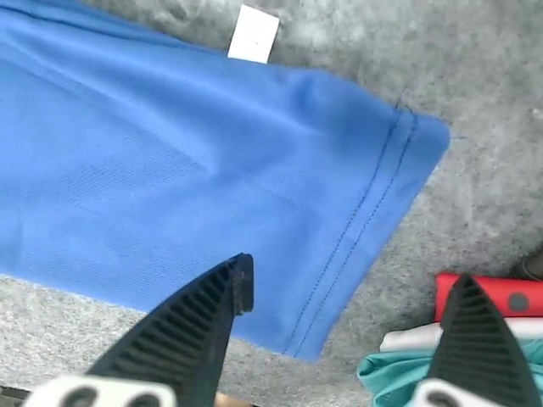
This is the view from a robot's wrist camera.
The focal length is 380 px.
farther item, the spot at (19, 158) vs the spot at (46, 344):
the spot at (46, 344)
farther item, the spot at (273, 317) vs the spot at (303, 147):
the spot at (273, 317)
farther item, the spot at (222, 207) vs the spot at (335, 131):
the spot at (222, 207)
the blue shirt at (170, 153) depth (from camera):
0.167 meters
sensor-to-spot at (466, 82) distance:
0.149 meters
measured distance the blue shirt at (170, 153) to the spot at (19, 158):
0.069 meters
